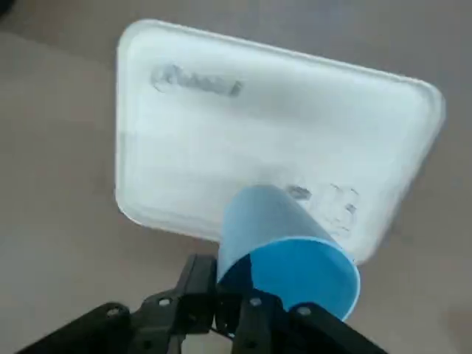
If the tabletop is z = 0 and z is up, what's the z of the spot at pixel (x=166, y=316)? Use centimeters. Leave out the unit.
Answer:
22.5
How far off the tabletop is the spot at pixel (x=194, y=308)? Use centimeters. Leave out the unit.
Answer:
21.1
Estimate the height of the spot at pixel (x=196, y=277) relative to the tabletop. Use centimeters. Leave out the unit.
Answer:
19.8
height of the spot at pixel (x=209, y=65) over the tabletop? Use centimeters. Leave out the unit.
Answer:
0.0
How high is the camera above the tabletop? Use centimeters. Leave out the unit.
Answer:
28.9
